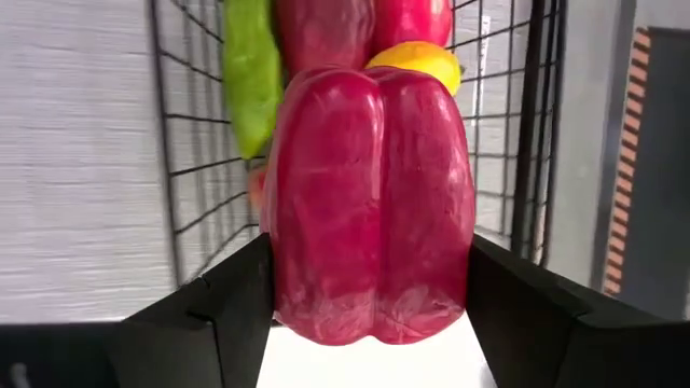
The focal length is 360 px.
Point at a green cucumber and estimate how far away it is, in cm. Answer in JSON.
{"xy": [250, 75], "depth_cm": 23.1}
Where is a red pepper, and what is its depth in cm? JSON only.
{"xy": [372, 205], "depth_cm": 8.6}
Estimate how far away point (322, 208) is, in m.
0.084
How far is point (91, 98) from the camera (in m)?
0.260
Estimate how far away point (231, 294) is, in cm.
6.9
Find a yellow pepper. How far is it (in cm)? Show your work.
Pixel: (415, 58)
Endpoints: (385, 50), (460, 75)
Span in the image = sqrt((460 - 385)^2 + (75 - 50)^2) = 79 px
Real span ≈ 5.4 cm
Distance = focal length * real span / span in the image = 360 * 5.4 / 79 = 24.6 cm
